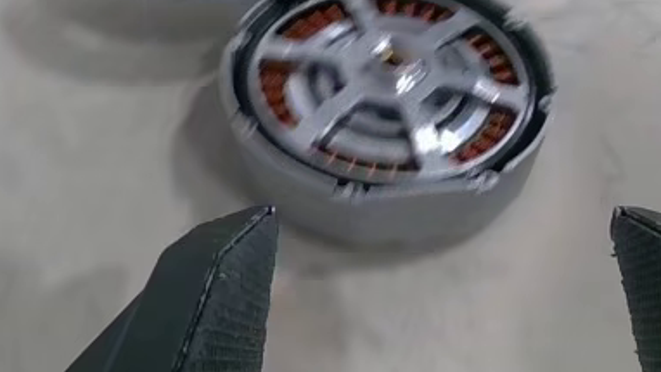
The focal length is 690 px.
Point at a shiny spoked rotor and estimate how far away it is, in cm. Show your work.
Position in the image: (388, 96)
Opposite edges: (231, 109), (547, 109)
Apparent size = 547 - 231 = 316 px
True size: about 8.4 cm
Distance from the camera = focal length * true size / apparent size = 690 * 8.4 / 316 = 18.3 cm
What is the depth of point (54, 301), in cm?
16.7
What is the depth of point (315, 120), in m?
0.175
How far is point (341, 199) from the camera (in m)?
0.167
